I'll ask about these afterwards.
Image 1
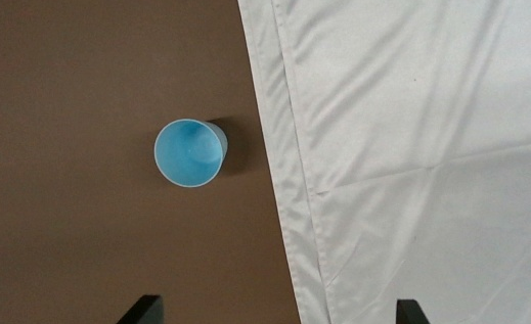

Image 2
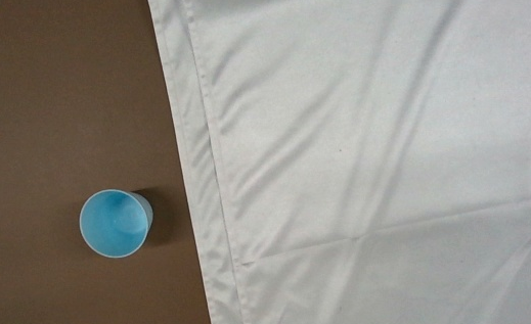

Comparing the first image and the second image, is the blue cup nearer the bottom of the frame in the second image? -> Yes.
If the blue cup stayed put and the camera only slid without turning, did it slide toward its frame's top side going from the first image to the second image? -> Yes.
